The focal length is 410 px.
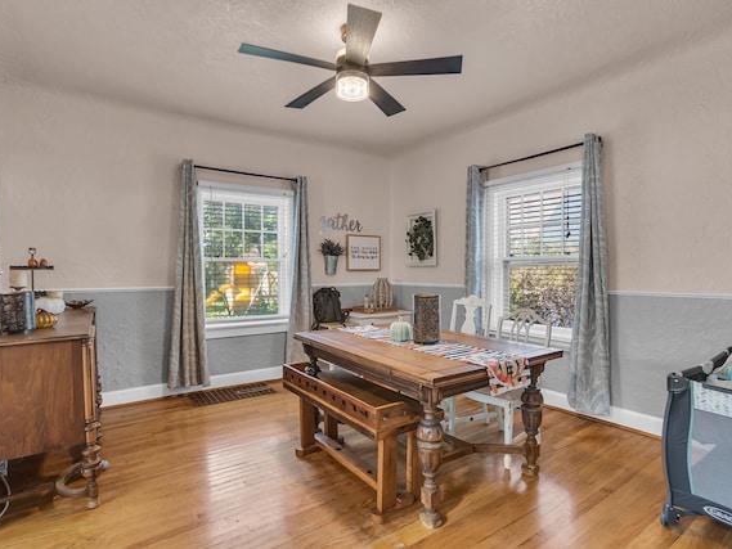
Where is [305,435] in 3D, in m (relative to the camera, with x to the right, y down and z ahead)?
(-0.38, 1.02, 2.64)

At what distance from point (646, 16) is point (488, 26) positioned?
0.88m

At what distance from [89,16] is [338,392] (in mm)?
2518

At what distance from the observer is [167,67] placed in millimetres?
2957

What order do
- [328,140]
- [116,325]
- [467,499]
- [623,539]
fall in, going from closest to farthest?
1. [623,539]
2. [467,499]
3. [116,325]
4. [328,140]

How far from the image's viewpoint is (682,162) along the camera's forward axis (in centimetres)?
268

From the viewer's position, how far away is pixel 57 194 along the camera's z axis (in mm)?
3431

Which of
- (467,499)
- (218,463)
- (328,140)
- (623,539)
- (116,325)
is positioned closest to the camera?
(623,539)

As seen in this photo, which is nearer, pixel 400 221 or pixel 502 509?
pixel 502 509

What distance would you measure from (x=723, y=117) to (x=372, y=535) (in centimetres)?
317

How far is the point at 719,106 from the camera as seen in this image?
251 centimetres

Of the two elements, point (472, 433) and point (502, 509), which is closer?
point (502, 509)

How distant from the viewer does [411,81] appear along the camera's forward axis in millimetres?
3134

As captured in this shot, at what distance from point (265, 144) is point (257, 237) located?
966mm

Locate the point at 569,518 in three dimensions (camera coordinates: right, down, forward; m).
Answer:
(0.98, 1.17, 1.94)

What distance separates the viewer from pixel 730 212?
2482mm

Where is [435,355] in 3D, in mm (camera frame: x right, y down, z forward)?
(368, 427, 2160)

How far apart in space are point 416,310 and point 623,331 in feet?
5.69

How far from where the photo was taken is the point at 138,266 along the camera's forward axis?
375 cm

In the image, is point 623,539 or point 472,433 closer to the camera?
point 623,539

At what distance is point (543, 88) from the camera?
3.17m

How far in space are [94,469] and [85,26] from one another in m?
2.48

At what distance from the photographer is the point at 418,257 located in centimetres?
479
